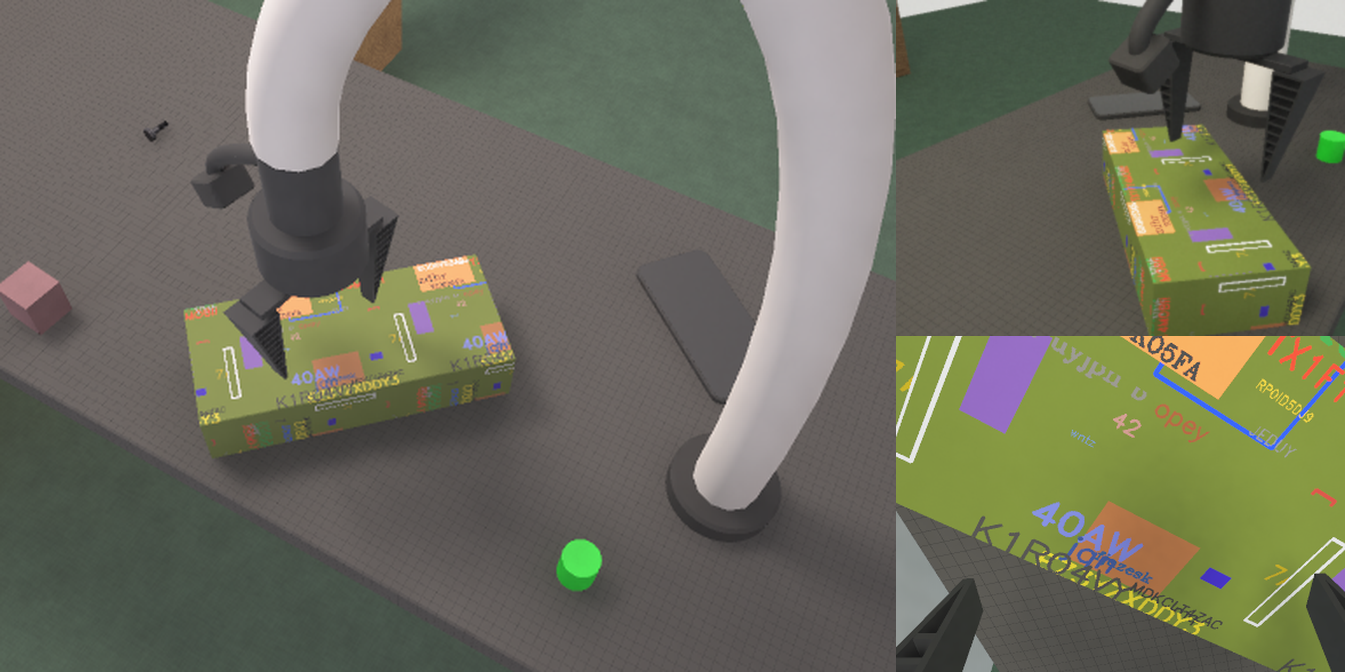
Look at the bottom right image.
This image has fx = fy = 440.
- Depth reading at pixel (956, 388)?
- About 12.8 centimetres
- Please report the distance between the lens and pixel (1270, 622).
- About 17.8 centimetres
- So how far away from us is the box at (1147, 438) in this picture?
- About 13.6 centimetres
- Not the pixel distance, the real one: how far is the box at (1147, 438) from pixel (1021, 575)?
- About 13.5 centimetres
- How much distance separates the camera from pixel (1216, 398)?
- About 12.9 centimetres
